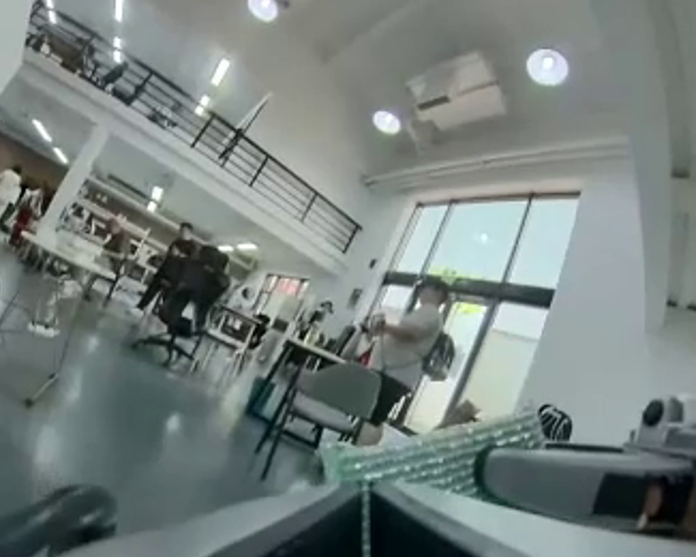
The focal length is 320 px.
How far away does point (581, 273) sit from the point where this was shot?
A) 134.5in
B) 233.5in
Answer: A)
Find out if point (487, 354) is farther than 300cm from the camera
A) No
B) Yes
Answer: B)
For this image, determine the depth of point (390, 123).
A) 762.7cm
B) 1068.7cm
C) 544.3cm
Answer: C)
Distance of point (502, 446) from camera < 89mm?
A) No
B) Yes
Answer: A)
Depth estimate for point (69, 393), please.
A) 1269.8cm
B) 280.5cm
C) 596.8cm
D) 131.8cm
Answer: D)
